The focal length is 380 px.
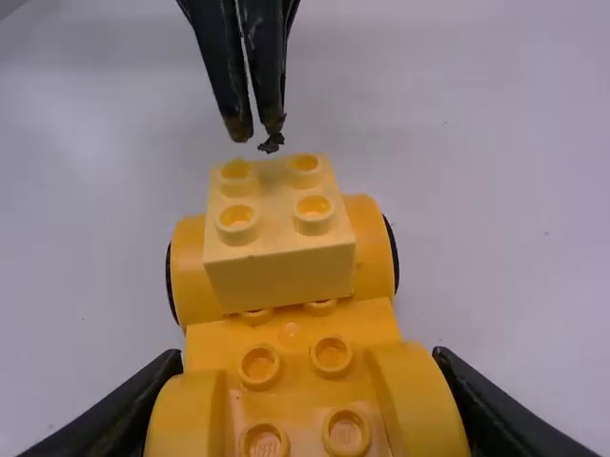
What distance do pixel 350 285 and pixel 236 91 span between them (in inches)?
1.98

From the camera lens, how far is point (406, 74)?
21.7 cm

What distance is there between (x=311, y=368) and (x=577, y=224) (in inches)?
4.51

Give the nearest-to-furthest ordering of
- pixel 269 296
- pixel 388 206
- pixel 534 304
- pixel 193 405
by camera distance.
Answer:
pixel 193 405 < pixel 269 296 < pixel 534 304 < pixel 388 206

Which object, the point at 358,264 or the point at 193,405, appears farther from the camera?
the point at 358,264

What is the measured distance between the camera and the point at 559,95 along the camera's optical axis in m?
0.194

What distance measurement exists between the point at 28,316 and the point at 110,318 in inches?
1.09

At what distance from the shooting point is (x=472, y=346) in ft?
0.348

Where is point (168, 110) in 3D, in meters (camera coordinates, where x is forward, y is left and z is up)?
(0.202, 0.075, 0.066)

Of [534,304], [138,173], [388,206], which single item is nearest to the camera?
[534,304]

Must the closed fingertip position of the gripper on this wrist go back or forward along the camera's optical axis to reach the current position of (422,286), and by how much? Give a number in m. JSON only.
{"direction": "forward", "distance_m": 0.026}

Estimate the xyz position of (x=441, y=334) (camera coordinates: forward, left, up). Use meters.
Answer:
(0.109, -0.040, -0.030)

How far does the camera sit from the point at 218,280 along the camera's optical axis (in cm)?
8.5

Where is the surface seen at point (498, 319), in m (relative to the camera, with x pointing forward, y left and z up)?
(0.111, -0.058, -0.026)

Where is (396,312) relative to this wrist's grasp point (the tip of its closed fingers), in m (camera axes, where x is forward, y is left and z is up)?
(0.020, -0.027, 0.010)

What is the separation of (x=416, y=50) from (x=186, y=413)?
0.244 m

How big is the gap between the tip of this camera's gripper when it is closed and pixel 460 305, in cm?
5.3

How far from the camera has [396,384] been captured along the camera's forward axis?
0.073m

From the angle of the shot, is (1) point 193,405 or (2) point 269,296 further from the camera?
(2) point 269,296

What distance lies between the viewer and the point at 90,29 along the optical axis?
289 millimetres

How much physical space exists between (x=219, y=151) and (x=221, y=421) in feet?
0.419

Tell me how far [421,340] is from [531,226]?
65 mm

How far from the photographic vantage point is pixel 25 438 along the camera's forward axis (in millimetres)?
95

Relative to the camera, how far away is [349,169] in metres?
0.161

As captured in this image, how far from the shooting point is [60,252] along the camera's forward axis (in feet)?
0.449

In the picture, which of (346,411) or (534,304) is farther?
(534,304)

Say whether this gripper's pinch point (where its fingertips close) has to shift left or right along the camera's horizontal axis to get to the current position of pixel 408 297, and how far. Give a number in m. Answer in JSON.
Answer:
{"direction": "right", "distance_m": 0.032}
